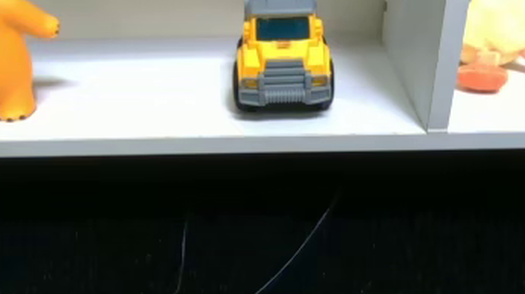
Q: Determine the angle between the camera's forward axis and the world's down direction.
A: 60°.
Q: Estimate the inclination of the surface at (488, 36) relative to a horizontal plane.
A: 77°.
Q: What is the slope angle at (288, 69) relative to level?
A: 73°.
